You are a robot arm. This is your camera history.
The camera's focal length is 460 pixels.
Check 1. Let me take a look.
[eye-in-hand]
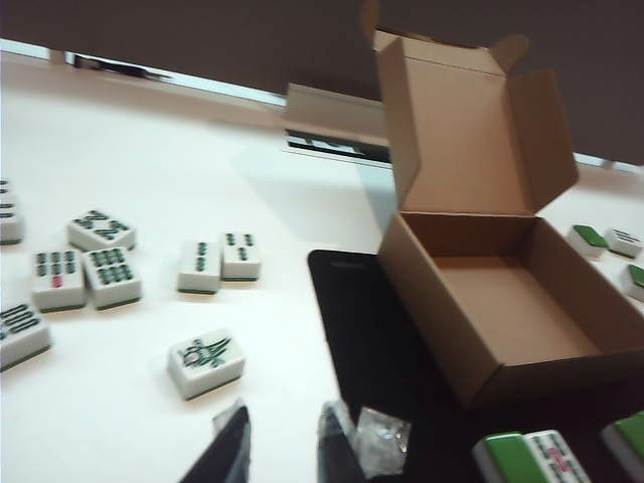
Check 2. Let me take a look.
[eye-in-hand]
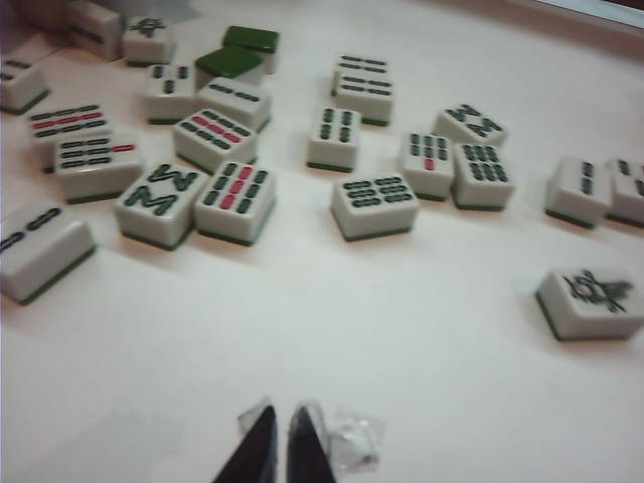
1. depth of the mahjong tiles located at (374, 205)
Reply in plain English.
0.255 meters from the camera.
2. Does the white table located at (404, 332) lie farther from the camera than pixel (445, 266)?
no
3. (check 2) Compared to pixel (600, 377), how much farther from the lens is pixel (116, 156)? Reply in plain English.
Pixel (116, 156) is farther by 0.037 meters.
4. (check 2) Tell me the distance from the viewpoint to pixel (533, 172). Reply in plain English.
Approximately 0.333 meters.
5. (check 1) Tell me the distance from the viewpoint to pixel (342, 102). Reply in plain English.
Roughly 0.704 meters from the viewpoint.
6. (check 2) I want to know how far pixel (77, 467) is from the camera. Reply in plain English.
Estimated at 0.169 meters.
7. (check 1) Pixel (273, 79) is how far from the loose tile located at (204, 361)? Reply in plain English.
0.512 meters or so.
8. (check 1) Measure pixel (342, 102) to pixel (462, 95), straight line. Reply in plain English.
Straight line: 0.225 meters.
